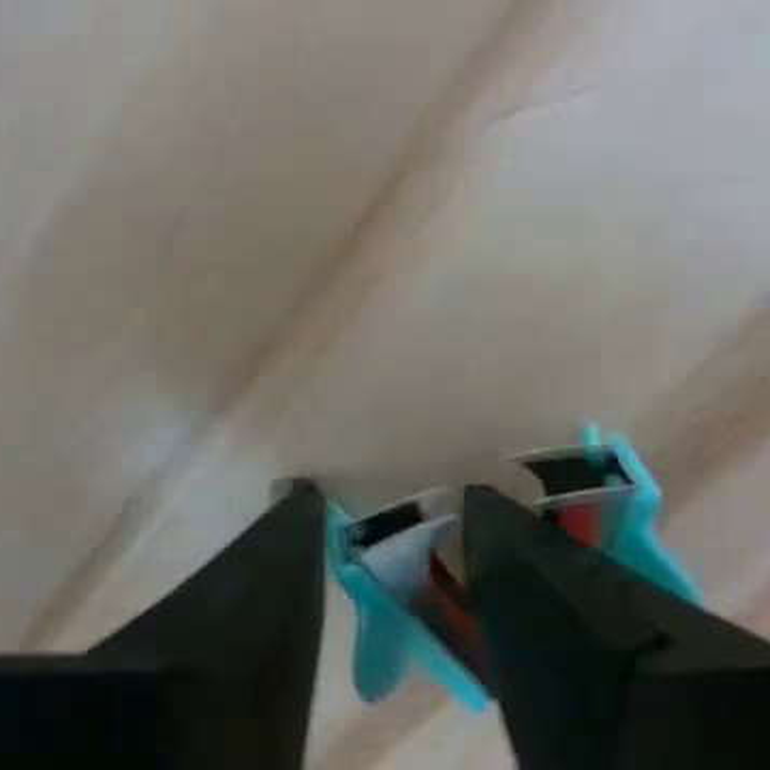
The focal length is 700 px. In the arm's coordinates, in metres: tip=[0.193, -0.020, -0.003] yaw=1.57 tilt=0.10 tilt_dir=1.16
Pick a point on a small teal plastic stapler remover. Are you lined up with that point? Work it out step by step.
Small teal plastic stapler remover: pixel (392, 561)
Spot straight below the gripper: (397, 516)
Offset right in the image ≈ -0.001 m
Offset up in the image ≈ -0.004 m
Image right, in the arm's axes = (cos(yaw), sin(yaw)) = (cos(1.57), sin(1.57)) = (0.001, 1.000)
Image up, in the arm's axes = (-sin(yaw), cos(yaw)) = (-1.000, 0.001)
Move = offset right × image right + offset up × image up = -0.001 × (0.001, 1.000) + (-0.004) × (-1.000, 0.001) = (0.004, -0.001) m
Target = tip + move = (0.193, -0.020) + (0.004, -0.001) = (0.197, -0.021) m
Distance to move = √(0.004² + (-0.001)²) = 0.004 m
Lined up (within 0.02 m)? 0.004 < 0.02, so yes
